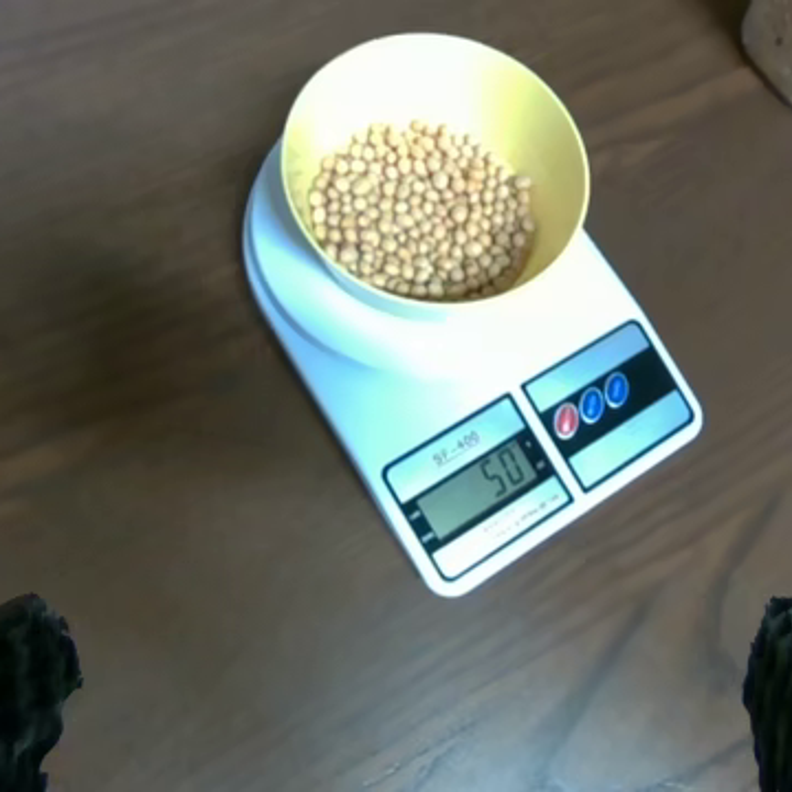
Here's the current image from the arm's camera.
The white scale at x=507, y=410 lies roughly 223 millimetres from the fingertips.
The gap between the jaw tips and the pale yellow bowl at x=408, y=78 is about 265 millimetres.
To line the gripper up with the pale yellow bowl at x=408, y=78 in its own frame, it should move 4 millimetres to the left and 60 millimetres up.
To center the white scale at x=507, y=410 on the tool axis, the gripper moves 39 millimetres to the right and 71 millimetres down.
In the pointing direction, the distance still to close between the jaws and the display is 189 millimetres.
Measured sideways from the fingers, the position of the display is 32 millimetres to the right.
